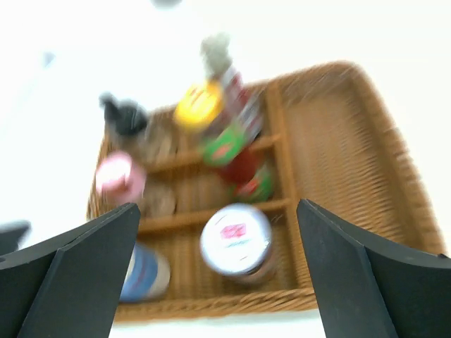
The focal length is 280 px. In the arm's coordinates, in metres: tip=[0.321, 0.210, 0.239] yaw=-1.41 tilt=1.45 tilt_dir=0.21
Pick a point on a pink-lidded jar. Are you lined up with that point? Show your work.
Pink-lidded jar: at (120, 177)
Where the gripper would land if lowered straight down: (284, 281)
Offset right in the picture: about -0.162 m
Offset up in the picture: about 0.106 m
Picture right, in the arm's axes = (cos(yaw), sin(yaw)) = (cos(-1.41), sin(-1.41)) = (0.160, -0.987)
Picture up, in the arm's axes = (-sin(yaw), cos(yaw)) = (0.987, 0.160)
Move = offset right * picture right + offset up * picture up = -0.162 * (0.160, -0.987) + 0.106 * (0.987, 0.160) = (0.079, 0.177) m
Goal = tip + move = (0.321, 0.210) + (0.079, 0.177) = (0.400, 0.387) m
Distance to move = sqrt(0.079^2 + 0.177^2) = 0.194 m
Lined up (within 0.02 m)? 0.194 >= 0.02, so no
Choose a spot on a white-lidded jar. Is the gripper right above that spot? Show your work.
White-lidded jar: at (235, 237)
Where the gripper would land if lowered straight down: (284, 281)
Offset right in the picture: about -0.029 m
Offset up in the picture: about 0.027 m
Picture right, in the arm's axes = (cos(yaw), sin(yaw)) = (cos(-1.41), sin(-1.41)) = (0.160, -0.987)
Picture up, in the arm's axes = (-sin(yaw), cos(yaw)) = (0.987, 0.160)
Move = offset right * picture right + offset up * picture up = -0.029 * (0.160, -0.987) + 0.027 * (0.987, 0.160) = (0.022, 0.033) m
Goal = tip + move = (0.321, 0.210) + (0.022, 0.033) = (0.343, 0.243) m
Distance to move = sqrt(0.022^2 + 0.033^2) = 0.040 m
Lined up (within 0.02 m)? 0.040 >= 0.02, so no
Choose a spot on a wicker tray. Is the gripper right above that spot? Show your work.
Wicker tray: at (331, 142)
Where the gripper would land if lowered straight down: (284, 281)
Offset right in the picture: about 0.087 m
Offset up in the picture: about 0.173 m
Picture right, in the arm's axes = (cos(yaw), sin(yaw)) = (cos(-1.41), sin(-1.41)) = (0.160, -0.987)
Picture up, in the arm's axes = (-sin(yaw), cos(yaw)) = (0.987, 0.160)
Move = offset right * picture right + offset up * picture up = 0.087 * (0.160, -0.987) + 0.173 * (0.987, 0.160) = (0.185, -0.058) m
Goal = tip + move = (0.321, 0.210) + (0.185, -0.058) = (0.506, 0.152) m
Distance to move = sqrt(0.185^2 + (-0.058)^2) = 0.194 m
Lined up (within 0.02 m)? 0.194 >= 0.02, so no
